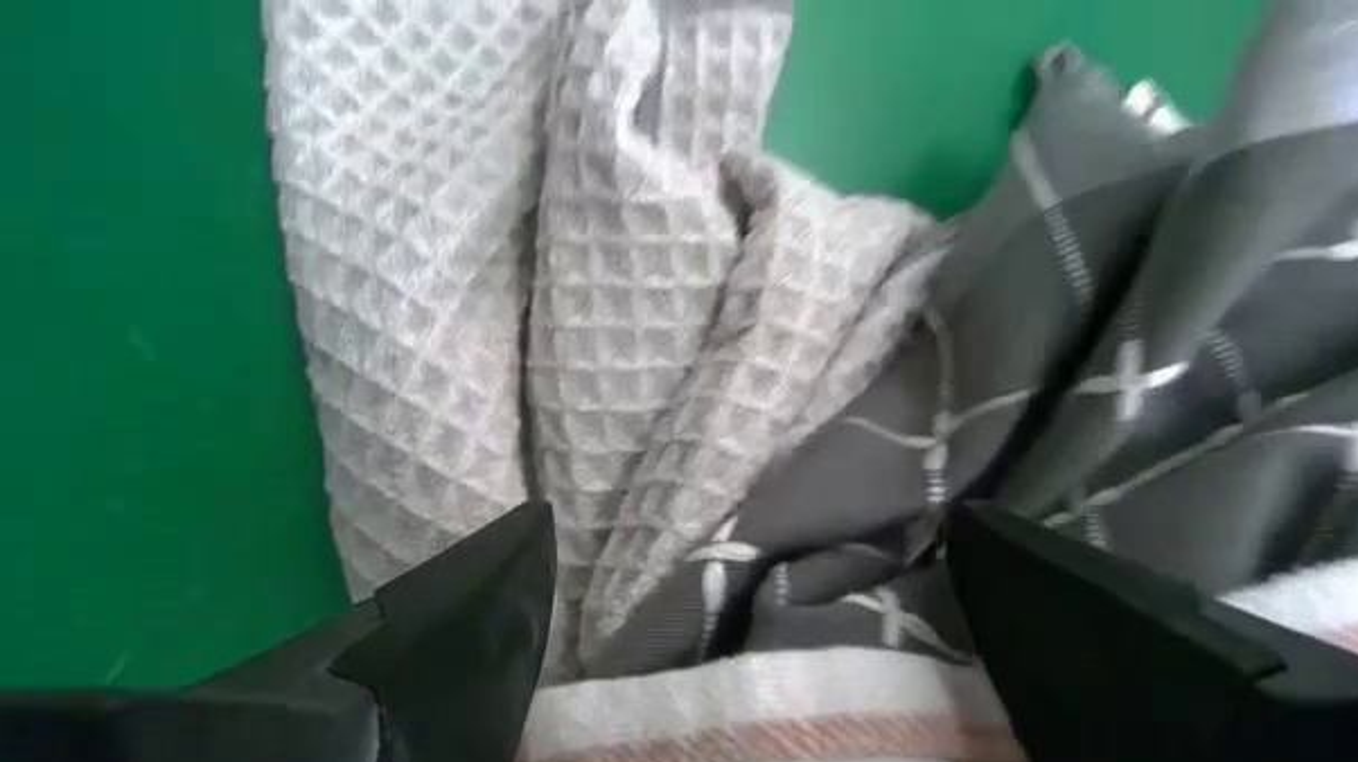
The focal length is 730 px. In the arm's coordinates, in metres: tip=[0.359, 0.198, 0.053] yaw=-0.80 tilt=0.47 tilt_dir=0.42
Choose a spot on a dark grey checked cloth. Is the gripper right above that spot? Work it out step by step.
Dark grey checked cloth: at (1135, 406)
Going straight down, the gripper lands at: (755, 528)
Gap right in the picture ≈ 0.051 m
Gap up in the picture ≈ 0.018 m
Picture right, in the arm's axes = (cos(yaw), sin(yaw)) = (cos(-0.80), sin(-0.80)) = (0.697, -0.717)
Picture up, in the arm's axes = (-sin(yaw), cos(yaw)) = (0.717, 0.697)
Move = gap right * picture right + gap up * picture up = 0.051 * (0.697, -0.717) + 0.018 * (0.717, 0.697) = (0.048, -0.024) m
New position = tip + move = (0.359, 0.198) + (0.048, -0.024) = (0.407, 0.174) m
Distance to move = sqrt(0.048^2 + (-0.024)^2) = 0.054 m
Lined up (within 0.02 m)? 0.054 >= 0.02, so no
